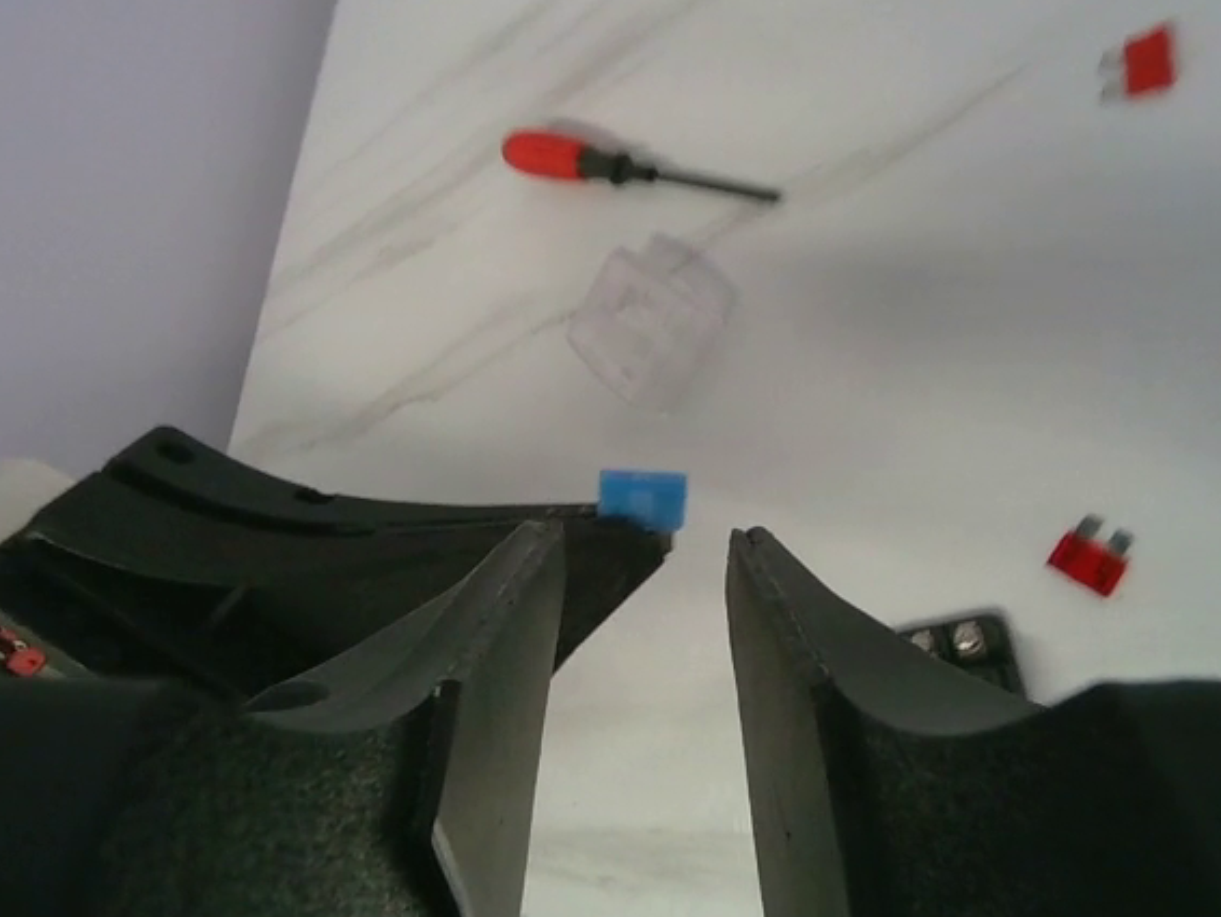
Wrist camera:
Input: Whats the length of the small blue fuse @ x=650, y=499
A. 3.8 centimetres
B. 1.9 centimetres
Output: B
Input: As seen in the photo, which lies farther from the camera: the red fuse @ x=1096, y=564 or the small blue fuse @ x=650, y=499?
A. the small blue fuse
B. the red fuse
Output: B
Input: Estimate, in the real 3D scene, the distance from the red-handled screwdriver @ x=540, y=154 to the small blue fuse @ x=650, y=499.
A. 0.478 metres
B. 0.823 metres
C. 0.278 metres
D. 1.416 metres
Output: C
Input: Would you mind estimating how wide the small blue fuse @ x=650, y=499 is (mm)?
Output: 12 millimetres
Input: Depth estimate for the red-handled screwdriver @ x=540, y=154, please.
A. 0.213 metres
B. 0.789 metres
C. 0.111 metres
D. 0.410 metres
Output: D
